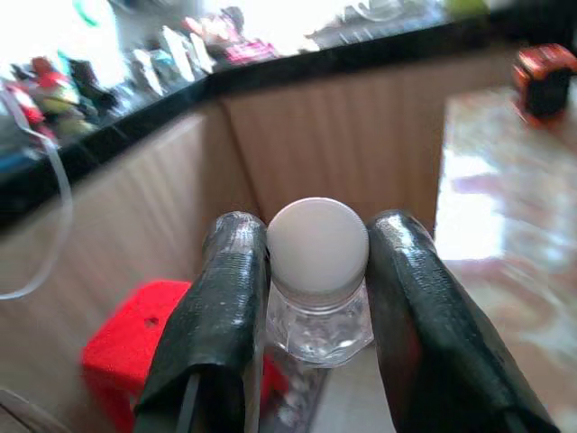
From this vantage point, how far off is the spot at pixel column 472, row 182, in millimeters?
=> 462 millimeters
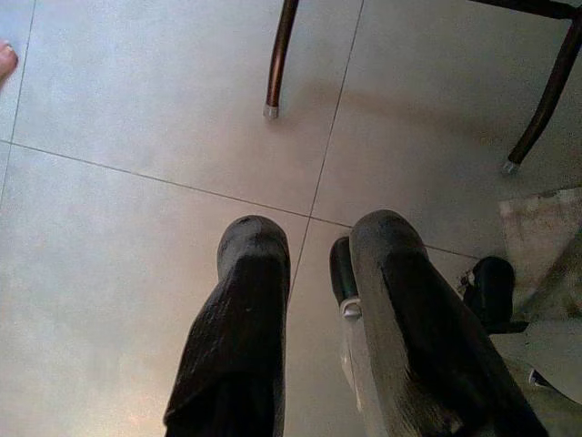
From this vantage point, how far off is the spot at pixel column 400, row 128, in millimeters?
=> 627 millimeters
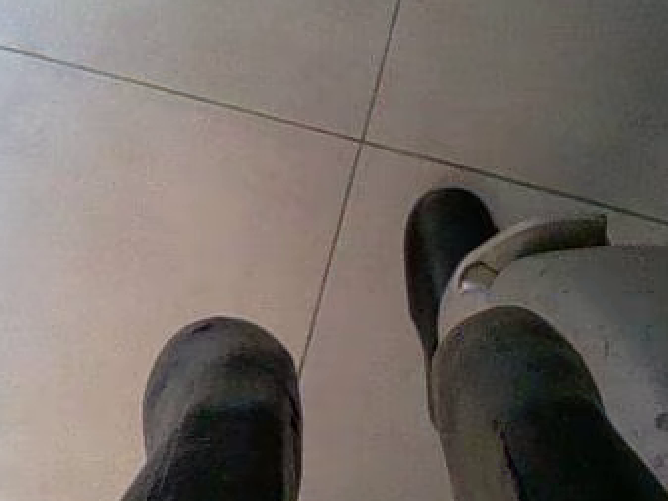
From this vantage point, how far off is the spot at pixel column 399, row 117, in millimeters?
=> 605 millimeters
